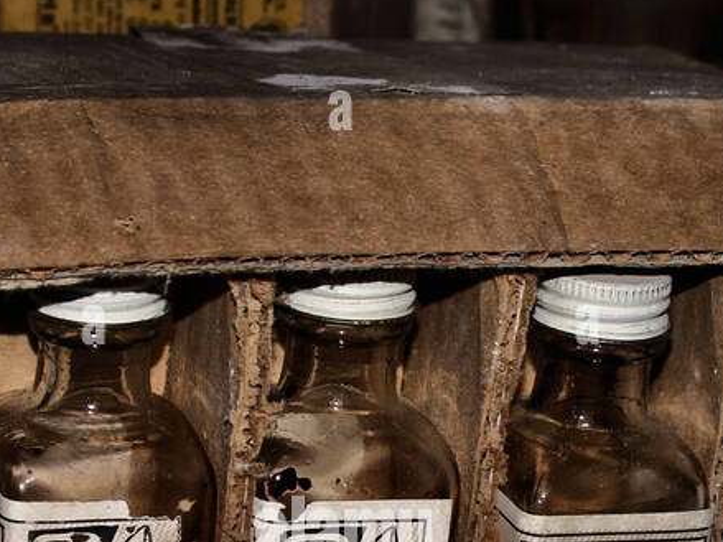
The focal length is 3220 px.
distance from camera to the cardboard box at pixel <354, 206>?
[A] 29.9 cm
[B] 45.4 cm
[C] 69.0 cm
[C] 69.0 cm

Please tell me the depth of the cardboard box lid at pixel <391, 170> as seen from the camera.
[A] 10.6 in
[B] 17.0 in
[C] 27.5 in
[C] 27.5 in

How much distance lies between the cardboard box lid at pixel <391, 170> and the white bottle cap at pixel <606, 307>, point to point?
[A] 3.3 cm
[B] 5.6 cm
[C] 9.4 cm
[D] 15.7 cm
[B] 5.6 cm

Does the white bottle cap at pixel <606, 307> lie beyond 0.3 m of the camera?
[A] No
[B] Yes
[B] Yes

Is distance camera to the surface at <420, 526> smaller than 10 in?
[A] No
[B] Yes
[A] No

